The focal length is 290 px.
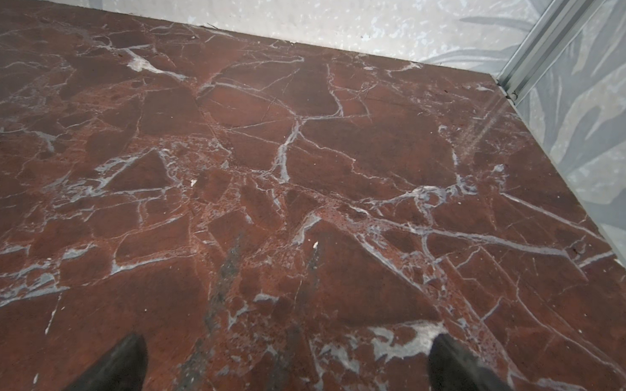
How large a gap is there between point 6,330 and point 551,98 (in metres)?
0.579

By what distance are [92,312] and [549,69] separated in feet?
1.834

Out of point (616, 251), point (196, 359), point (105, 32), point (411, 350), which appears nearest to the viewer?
point (196, 359)

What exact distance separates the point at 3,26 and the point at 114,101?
188 mm

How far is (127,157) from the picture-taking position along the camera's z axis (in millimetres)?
211

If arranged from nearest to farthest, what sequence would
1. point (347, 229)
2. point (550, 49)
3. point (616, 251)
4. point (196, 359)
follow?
point (196, 359)
point (347, 229)
point (616, 251)
point (550, 49)

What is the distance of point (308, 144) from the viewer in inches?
10.31

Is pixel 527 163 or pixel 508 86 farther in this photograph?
pixel 508 86

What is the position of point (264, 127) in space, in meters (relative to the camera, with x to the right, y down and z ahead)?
(-0.047, -0.060, 0.263)

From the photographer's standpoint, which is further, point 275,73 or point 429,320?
point 275,73

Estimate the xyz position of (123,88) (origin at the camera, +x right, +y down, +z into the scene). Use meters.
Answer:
(-0.184, -0.097, 0.255)

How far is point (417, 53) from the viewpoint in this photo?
0.431 metres

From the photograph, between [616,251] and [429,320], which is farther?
[616,251]

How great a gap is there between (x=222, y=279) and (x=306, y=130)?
15.3 centimetres

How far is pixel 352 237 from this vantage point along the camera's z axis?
215 mm

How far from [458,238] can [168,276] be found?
0.211 meters

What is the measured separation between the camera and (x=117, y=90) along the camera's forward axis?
25.3cm

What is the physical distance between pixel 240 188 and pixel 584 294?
261 millimetres

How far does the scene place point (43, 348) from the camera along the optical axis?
5.31 inches

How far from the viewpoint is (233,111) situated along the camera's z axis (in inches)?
10.52

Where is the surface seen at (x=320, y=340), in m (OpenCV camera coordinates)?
(0.003, 0.078, 0.169)

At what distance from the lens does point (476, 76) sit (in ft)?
1.337

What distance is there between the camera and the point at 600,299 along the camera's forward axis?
0.231m
